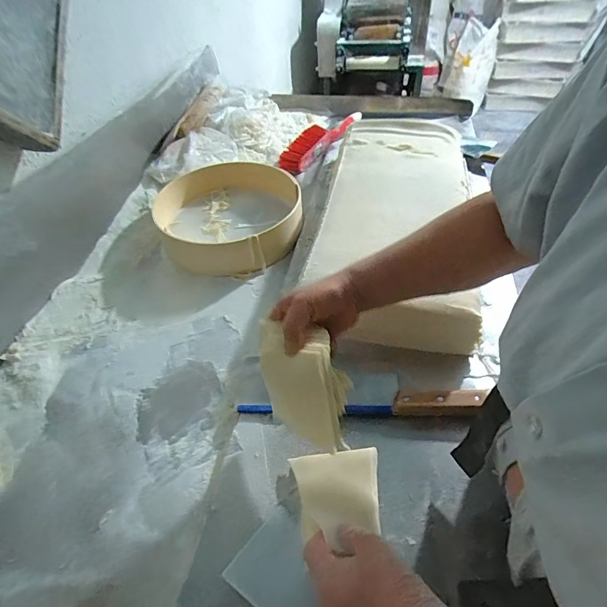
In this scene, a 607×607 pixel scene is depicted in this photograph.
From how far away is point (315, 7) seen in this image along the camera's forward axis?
7.577 ft

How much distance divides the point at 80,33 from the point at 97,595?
2.786ft

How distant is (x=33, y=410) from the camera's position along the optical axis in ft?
1.728

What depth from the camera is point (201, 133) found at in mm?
955

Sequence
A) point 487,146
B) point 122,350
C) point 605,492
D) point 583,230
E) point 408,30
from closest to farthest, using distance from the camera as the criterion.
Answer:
point 605,492, point 583,230, point 122,350, point 487,146, point 408,30

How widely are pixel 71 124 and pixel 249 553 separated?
0.731 m

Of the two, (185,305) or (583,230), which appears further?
(185,305)

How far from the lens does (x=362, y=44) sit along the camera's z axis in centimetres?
183.4

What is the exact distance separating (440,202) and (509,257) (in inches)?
12.47

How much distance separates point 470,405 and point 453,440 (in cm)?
4.7

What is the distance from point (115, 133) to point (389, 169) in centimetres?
55.7

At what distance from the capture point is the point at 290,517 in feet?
1.352

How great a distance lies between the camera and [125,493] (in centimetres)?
44.7

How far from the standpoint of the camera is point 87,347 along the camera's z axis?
0.599 m

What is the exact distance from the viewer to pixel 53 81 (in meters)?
0.577

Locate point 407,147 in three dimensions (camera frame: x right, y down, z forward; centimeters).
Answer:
(21.4, -32.0, 77.5)

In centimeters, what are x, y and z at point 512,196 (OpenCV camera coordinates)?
(18.6, -9.5, 33.5)

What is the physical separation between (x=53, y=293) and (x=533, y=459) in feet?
2.343

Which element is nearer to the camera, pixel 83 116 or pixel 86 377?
pixel 86 377

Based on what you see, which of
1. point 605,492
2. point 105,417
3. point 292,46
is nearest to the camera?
point 605,492

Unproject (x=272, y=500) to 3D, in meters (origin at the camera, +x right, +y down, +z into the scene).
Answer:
(-0.035, 0.222, 0.423)

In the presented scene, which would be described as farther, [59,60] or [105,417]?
[59,60]

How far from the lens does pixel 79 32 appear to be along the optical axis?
667 millimetres
